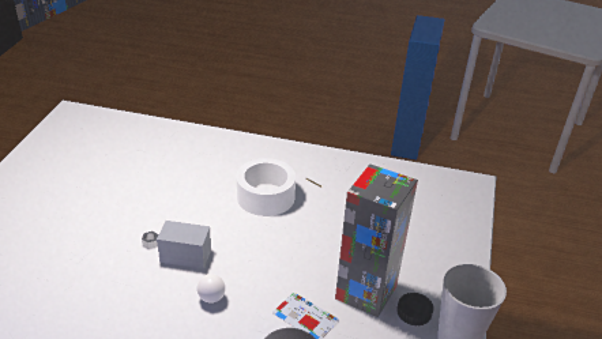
Query: what depth is the ball seen at (x=211, y=287) at
Answer in centimetres. Digits only.
Result: 96.1
Query: Compute the depth of the cup seen at (x=463, y=319) in camera coordinates. Answer in centimetres. Digits only.
Result: 87.6
Query: Quick one: depth of the card seen at (x=305, y=316) (centimetres)? Digits only.
Result: 97.3
Query: Please determine how far apart the card seen at (x=305, y=316) and the ball seen at (x=211, y=287) are. Answer in centimetres. Digits only.
Result: 14.5
Query: In this picture, how far from the camera is the surface at (x=482, y=328) (centimetres)? Digits only.
Result: 89.2
